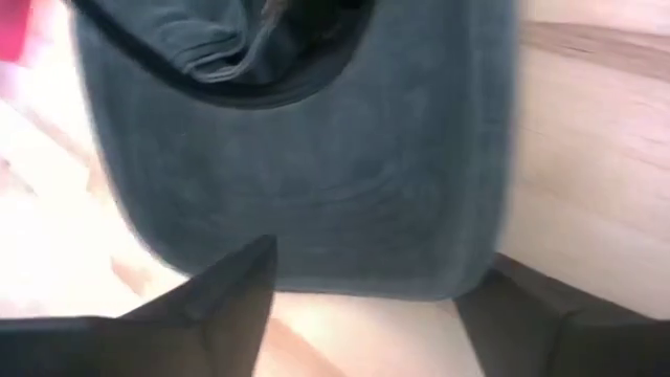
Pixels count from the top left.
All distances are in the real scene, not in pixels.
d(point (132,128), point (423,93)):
5 inches
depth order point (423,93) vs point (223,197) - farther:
point (223,197)
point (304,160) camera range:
5 inches
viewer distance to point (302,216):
5 inches
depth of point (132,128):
6 inches
